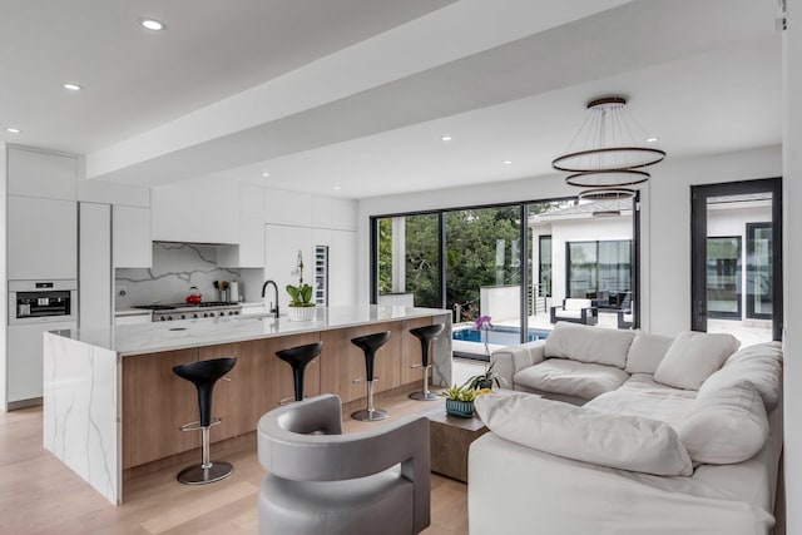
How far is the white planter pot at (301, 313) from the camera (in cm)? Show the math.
Edges: (287, 313), (316, 313)
Real size ≈ 25.4 cm
Size in pixels = 316 - 287 = 29 px
Focal length ≈ 490 px
Depth = focal length · real size / size in pixels = 490 · 25.4 / 29 = 429.2 cm
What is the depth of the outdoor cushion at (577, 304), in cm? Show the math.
Edges: (563, 304), (591, 304)
Real size ≈ 37.8 cm
Size in pixels = 591 - 563 = 28 px
Depth = focal length · real size / size in pixels = 490 · 37.8 / 28 = 661.5 cm
